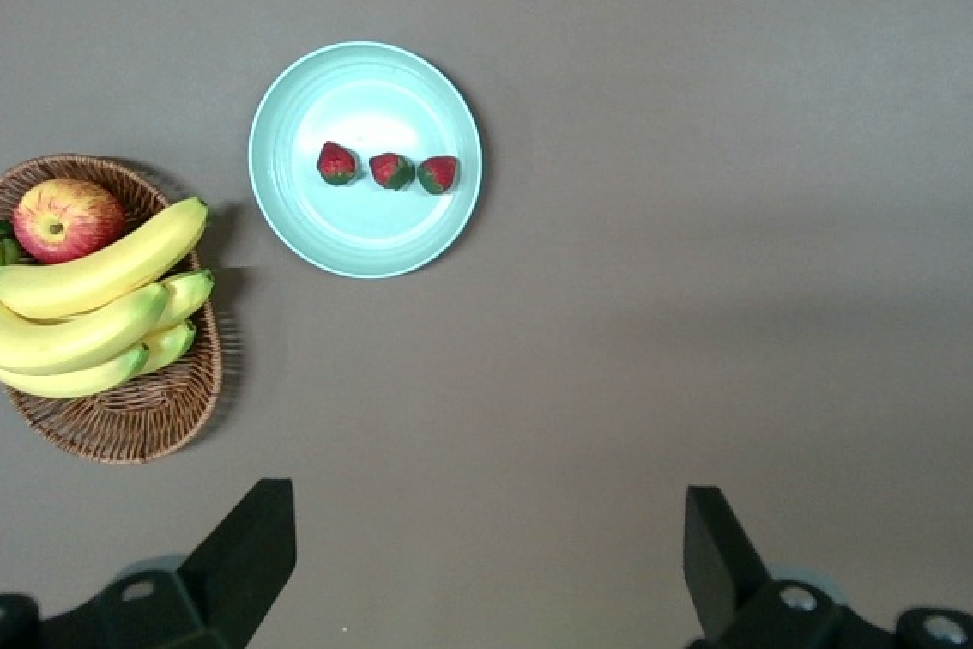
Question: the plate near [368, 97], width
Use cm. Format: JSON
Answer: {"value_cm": 19.6}

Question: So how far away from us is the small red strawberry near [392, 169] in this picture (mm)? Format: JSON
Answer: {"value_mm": 554}

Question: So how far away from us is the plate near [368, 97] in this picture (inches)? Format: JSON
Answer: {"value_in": 22.4}

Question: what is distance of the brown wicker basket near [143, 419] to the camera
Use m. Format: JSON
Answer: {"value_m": 0.618}

